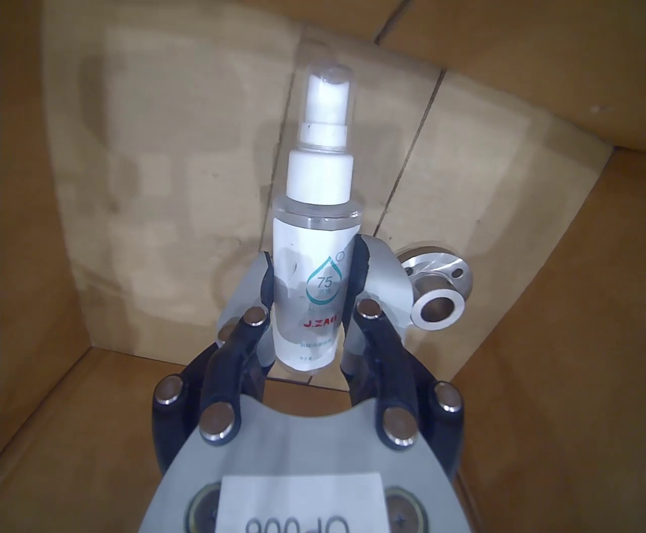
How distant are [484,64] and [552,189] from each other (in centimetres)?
8.3

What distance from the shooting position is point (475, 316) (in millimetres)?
161

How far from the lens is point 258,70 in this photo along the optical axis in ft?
0.324

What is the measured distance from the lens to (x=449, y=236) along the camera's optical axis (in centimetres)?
13.3

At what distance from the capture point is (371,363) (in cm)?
7.0

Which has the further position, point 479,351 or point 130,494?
point 479,351

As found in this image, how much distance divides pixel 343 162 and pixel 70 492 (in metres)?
0.209

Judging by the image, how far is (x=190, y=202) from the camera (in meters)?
0.127

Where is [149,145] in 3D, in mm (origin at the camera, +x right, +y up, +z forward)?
(-77, 54, 114)

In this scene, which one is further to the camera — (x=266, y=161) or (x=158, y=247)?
(x=158, y=247)

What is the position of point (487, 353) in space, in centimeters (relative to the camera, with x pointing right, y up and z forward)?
(12.8, -6.9, 16.9)

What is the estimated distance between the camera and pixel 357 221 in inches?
4.05

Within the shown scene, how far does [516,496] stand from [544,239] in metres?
0.150

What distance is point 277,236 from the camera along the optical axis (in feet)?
0.338

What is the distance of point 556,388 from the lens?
0.394 feet

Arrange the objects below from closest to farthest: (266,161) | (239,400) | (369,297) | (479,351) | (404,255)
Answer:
(239,400), (369,297), (266,161), (404,255), (479,351)

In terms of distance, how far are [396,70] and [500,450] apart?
0.727ft

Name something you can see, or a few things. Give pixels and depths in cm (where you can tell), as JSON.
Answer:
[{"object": "clear spray bottle", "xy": [315, 241]}, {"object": "box floor", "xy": [101, 429], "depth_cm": 13.9}, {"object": "metal flange", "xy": [436, 292], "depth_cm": 12.4}]
